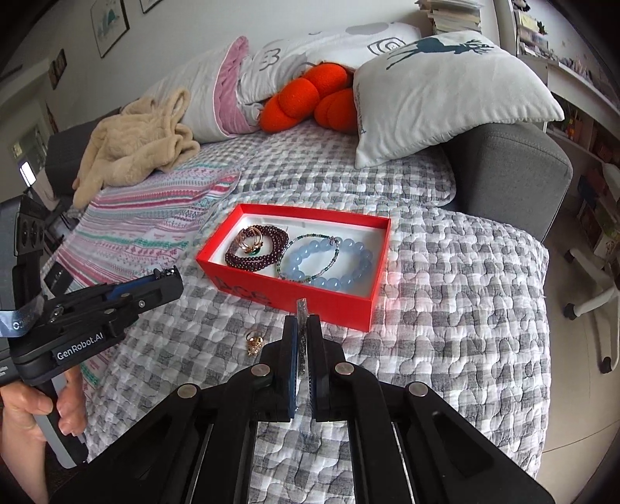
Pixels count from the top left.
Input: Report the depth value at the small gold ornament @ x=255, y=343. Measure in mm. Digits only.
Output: 216
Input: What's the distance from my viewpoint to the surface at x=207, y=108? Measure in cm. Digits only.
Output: 68.7
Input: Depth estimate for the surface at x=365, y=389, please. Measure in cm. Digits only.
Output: 6.4
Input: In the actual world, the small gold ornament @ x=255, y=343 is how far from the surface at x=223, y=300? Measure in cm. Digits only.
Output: 7.3
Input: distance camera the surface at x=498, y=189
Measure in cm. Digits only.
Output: 25.3
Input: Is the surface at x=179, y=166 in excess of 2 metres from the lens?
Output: No.
